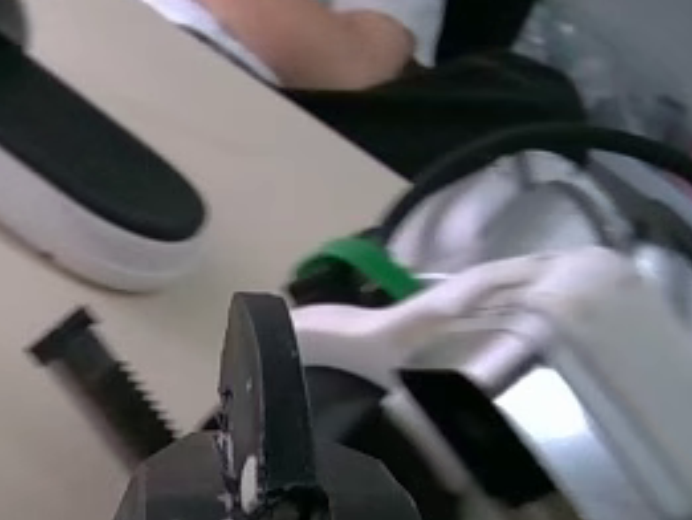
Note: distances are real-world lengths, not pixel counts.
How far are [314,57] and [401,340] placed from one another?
2.831 feet

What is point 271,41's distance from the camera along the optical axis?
1.011 m

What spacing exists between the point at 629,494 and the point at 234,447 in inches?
3.31

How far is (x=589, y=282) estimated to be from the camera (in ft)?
0.524

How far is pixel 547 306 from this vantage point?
0.519 ft

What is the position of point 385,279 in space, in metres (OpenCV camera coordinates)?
(0.008, 0.004, 0.222)

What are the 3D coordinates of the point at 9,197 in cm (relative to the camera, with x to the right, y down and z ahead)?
(-11.6, -2.2, 35.4)

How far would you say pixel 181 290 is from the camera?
406mm

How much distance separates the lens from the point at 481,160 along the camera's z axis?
25.1 cm

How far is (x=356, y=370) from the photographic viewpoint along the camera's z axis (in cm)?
19.8

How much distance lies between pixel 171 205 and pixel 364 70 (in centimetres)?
69.2

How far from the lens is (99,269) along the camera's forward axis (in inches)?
14.26

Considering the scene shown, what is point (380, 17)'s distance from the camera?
108.5 cm

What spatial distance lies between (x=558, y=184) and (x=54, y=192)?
17.9 cm

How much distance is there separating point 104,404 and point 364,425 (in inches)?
2.05

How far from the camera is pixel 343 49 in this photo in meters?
1.040

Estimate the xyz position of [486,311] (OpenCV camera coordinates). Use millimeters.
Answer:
(21, 8, 169)
